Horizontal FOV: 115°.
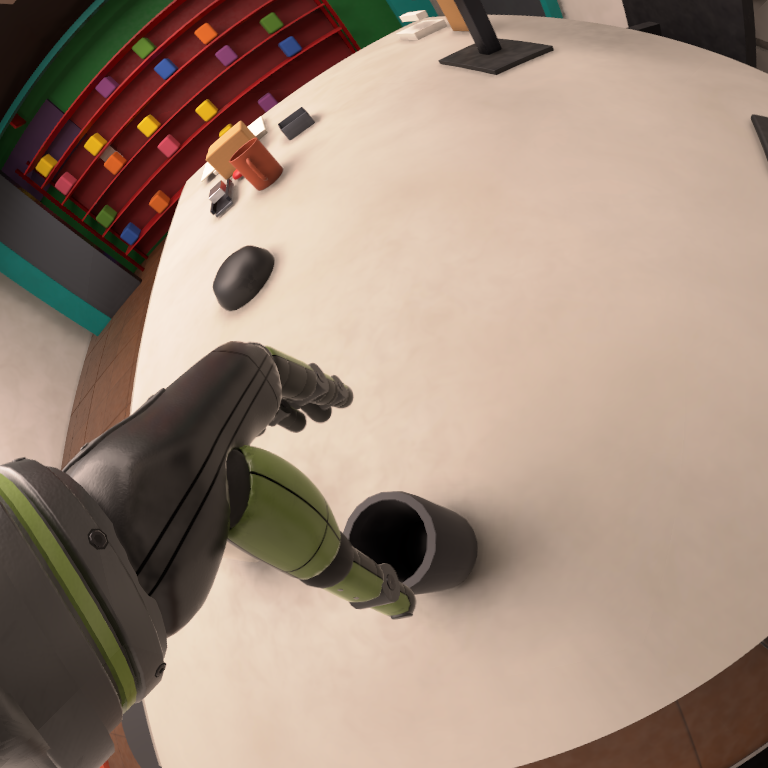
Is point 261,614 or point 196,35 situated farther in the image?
point 196,35

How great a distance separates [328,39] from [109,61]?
2.513 metres

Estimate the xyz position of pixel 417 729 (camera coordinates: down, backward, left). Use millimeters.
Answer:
(320, -253, -31)

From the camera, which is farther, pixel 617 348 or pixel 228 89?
pixel 228 89

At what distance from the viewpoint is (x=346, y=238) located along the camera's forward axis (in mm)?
627

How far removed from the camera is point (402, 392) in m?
0.430

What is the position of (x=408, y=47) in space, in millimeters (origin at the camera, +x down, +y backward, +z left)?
(-1388, -1153, -101)

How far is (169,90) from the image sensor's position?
3.029m

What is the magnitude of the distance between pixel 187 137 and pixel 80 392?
3.418 metres

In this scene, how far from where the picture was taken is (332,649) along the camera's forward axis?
0.330 m

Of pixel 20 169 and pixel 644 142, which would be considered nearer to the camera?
pixel 644 142

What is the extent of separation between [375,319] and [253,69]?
473.5 centimetres

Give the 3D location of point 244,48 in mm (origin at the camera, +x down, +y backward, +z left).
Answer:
(-3824, -2981, 1590)

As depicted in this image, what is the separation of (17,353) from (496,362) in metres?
5.466

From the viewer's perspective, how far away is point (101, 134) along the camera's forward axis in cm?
303.1

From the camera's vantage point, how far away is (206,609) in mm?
428

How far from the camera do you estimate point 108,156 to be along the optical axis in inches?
127.81

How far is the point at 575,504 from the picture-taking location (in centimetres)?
29.0

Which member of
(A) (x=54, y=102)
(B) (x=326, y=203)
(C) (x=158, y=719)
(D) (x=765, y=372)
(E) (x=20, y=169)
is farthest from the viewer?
(E) (x=20, y=169)

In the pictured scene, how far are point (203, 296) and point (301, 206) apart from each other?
31.4 centimetres

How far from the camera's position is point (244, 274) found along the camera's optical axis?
0.670 m

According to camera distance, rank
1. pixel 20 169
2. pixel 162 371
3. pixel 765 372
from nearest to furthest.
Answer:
pixel 765 372, pixel 162 371, pixel 20 169

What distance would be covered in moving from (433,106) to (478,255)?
0.563 m
